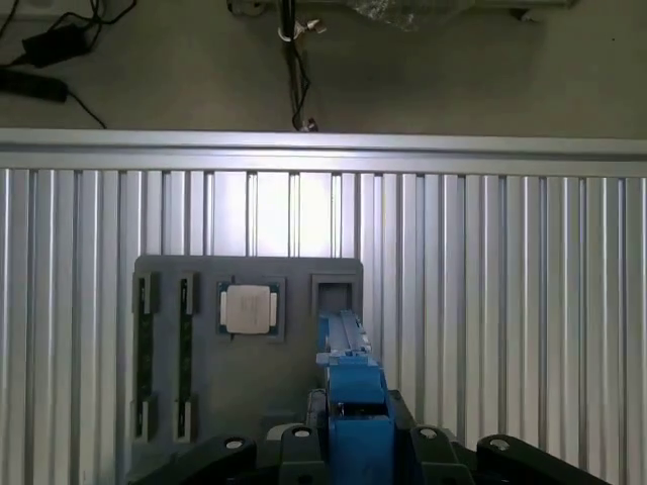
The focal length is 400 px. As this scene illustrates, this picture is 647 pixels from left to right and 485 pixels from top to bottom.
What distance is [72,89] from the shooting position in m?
1.18

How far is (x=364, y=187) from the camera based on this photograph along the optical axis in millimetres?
376

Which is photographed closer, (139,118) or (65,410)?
(65,410)

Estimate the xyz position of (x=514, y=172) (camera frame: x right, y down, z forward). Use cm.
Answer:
(18.5, -7.2, 38.2)

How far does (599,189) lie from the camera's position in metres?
0.39

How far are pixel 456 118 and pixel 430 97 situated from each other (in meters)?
0.10

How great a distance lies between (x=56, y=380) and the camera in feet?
1.18

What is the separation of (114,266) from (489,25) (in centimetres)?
135.4

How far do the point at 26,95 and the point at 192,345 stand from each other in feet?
4.08

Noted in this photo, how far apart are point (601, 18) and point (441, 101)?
609 mm

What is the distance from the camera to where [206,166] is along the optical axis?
0.37m

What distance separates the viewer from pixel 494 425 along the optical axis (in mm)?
376

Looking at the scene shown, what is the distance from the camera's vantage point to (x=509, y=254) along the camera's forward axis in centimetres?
38.1

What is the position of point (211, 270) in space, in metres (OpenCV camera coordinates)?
(-0.100, 0.021, 0.360)

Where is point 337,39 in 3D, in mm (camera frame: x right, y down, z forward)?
(45, -642, 1223)

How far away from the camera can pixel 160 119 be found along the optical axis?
47.13 inches

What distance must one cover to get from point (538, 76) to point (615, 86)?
0.26m

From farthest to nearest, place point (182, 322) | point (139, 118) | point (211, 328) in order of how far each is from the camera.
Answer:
1. point (139, 118)
2. point (211, 328)
3. point (182, 322)

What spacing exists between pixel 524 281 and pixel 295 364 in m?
0.23

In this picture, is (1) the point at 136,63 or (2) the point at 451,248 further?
(1) the point at 136,63

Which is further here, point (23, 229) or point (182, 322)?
point (23, 229)

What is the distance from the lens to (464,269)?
0.38 metres

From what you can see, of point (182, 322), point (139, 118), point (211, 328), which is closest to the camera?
point (182, 322)
